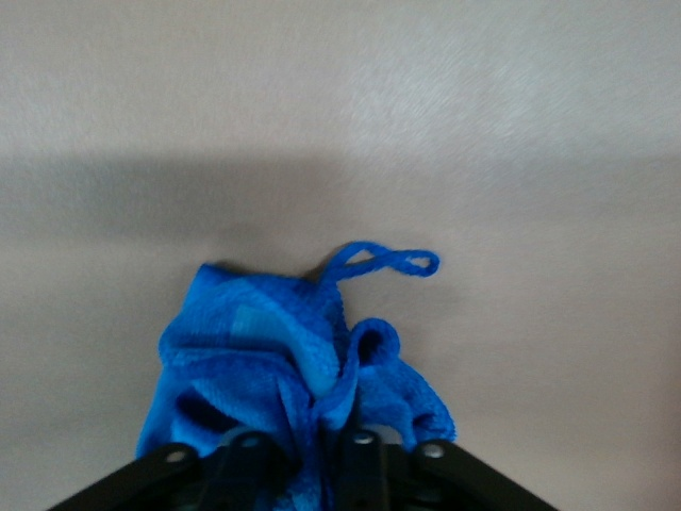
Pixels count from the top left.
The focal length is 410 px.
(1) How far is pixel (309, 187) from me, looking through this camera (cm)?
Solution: Maybe 14.4 cm.
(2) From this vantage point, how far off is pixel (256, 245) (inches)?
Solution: 5.8 in.
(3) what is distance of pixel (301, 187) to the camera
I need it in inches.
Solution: It's 5.7 in away.
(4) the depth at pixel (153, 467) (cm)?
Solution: Close to 10.4 cm.
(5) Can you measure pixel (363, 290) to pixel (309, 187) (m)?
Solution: Looks like 0.043 m.
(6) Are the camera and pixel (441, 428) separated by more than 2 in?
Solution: Yes
